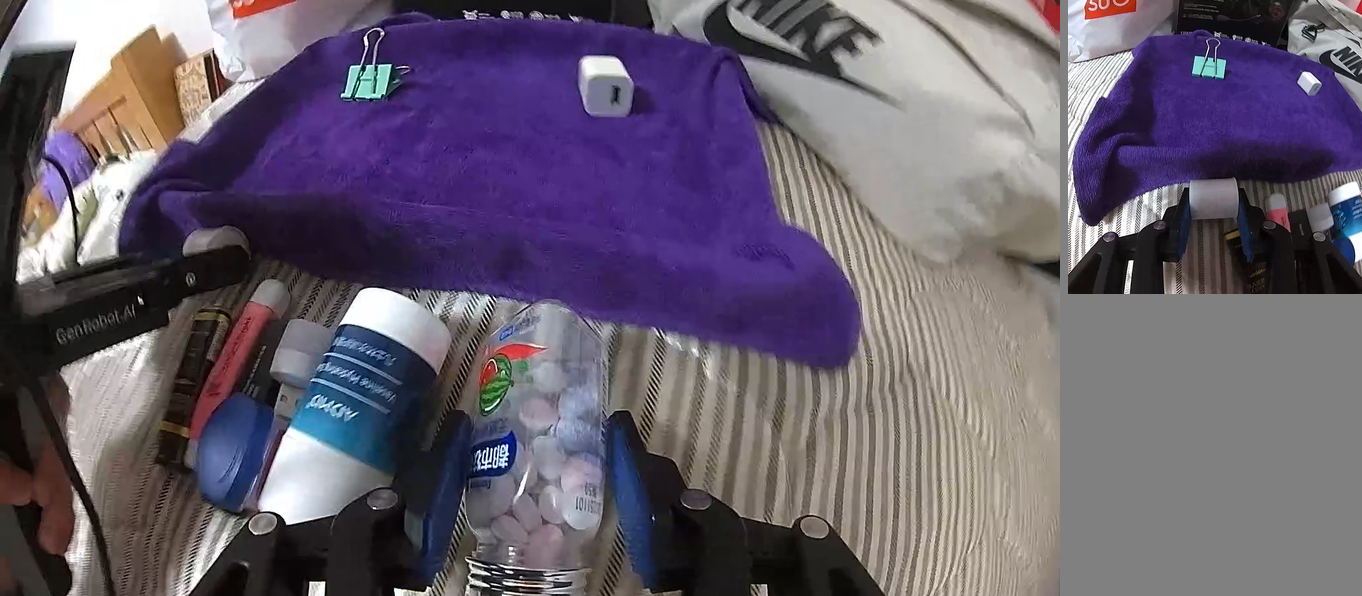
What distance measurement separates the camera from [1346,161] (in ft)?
0.55

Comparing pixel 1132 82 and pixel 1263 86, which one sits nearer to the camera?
pixel 1132 82

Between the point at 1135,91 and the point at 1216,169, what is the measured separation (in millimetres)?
107

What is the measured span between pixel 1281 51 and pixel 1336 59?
0.12 m

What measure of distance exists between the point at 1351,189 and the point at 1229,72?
0.20 metres

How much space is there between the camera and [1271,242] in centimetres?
6.6

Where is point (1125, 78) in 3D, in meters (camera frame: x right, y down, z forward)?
(-0.088, -0.068, 0.140)

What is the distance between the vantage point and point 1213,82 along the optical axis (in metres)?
0.20

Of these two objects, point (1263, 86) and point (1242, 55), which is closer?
point (1263, 86)

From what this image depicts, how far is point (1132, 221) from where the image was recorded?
107mm

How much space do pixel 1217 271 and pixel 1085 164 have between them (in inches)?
4.43

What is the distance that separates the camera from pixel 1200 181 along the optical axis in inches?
4.33

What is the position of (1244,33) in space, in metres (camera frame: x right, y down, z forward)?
(0.059, -0.225, 0.274)

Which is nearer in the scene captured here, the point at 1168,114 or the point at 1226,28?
the point at 1168,114

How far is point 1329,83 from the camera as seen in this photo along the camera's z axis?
0.796ft

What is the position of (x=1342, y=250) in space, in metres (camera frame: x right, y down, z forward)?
(0.096, 0.076, 0.081)

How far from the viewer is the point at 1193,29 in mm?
264

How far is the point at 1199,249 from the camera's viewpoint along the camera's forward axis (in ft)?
0.34

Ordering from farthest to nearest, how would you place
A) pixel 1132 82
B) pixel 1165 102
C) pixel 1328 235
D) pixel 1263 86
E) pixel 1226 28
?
pixel 1226 28 → pixel 1263 86 → pixel 1165 102 → pixel 1132 82 → pixel 1328 235

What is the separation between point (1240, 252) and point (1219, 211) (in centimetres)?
3.6

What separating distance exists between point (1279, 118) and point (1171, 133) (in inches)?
4.74

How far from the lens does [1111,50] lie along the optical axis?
217 mm

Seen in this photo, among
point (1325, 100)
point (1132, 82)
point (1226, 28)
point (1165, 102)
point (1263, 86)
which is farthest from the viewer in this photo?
point (1226, 28)
